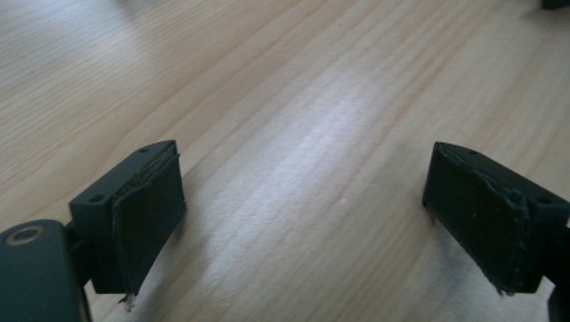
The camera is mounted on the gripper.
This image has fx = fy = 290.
| the surface at x=161, y=149/the surface at x=483, y=52 closer to camera | the surface at x=161, y=149 |
| point-to-point distance the surface at x=161, y=149–the surface at x=469, y=211 | 8.4 centimeters |
| the surface at x=343, y=157 observed depth | 11.1 centimeters |
